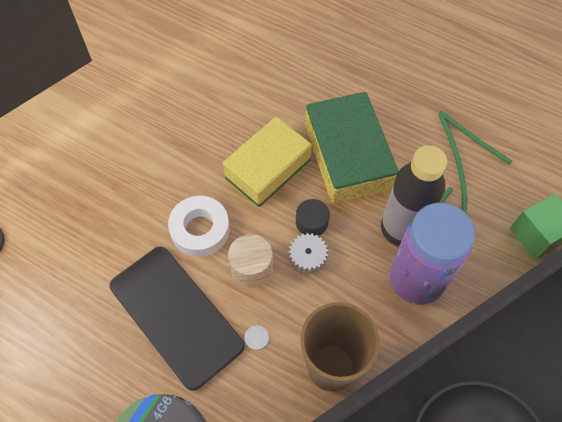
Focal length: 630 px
What's the range from the camera to the spot at (x=217, y=218)?
26 inches
What is the distance between the camera and the phone at pixel (x=177, y=318)?
25 inches
Guess how far the cup at pixel (x=338, y=344) is from the lens.
24 inches
Which is further off, the sponge at pixel (x=267, y=161) or the spot at (x=431, y=351)?
The sponge at pixel (x=267, y=161)
